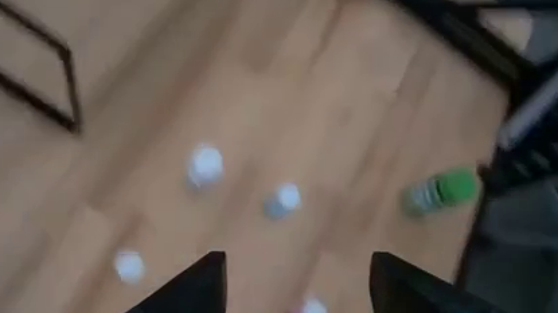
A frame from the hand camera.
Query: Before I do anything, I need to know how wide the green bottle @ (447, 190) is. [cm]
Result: about 4.3 cm
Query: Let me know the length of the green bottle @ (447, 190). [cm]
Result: about 9.8 cm
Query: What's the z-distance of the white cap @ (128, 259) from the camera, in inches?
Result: about 16.5 in
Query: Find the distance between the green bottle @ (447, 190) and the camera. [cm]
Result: about 54.0 cm
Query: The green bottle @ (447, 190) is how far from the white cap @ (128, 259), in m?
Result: about 0.384 m
